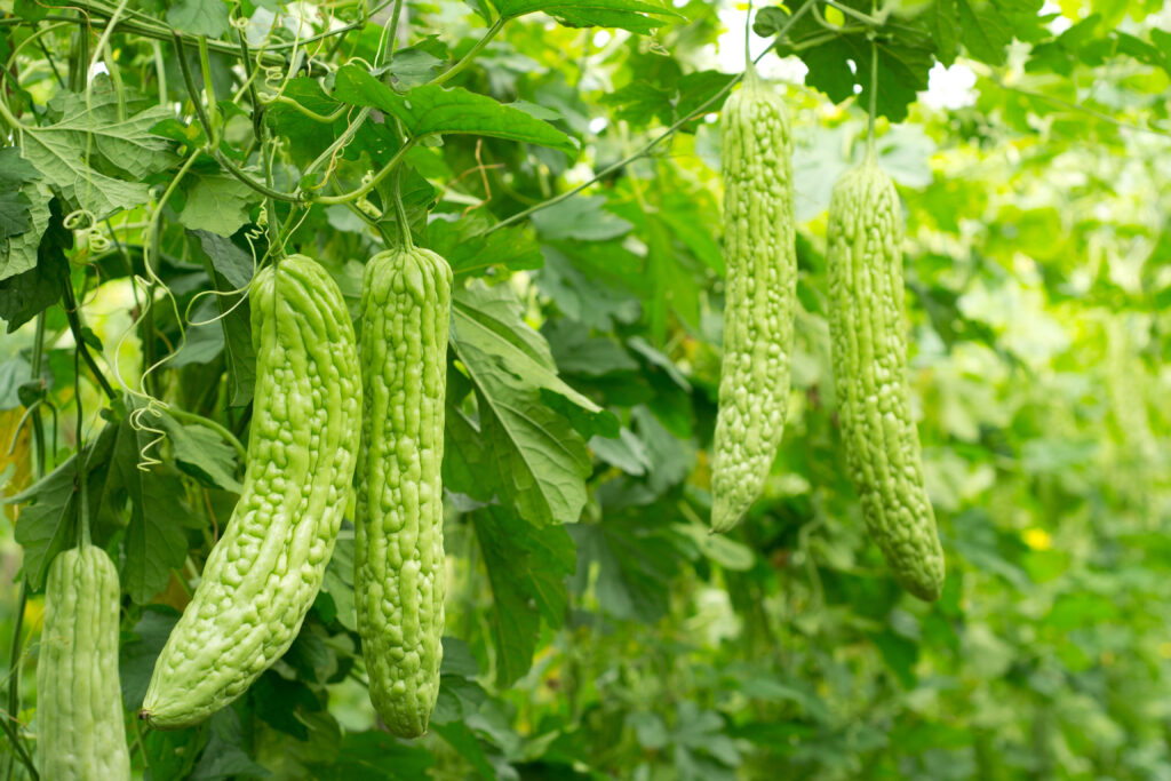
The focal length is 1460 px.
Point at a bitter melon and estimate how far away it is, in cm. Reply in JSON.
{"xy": [400, 483], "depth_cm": 78.5}
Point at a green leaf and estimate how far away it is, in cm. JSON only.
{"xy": [446, 111], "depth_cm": 79.1}
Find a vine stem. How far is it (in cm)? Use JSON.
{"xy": [81, 456], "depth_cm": 92.4}
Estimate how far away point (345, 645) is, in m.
1.113
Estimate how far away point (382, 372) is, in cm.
80.3
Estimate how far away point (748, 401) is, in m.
0.935
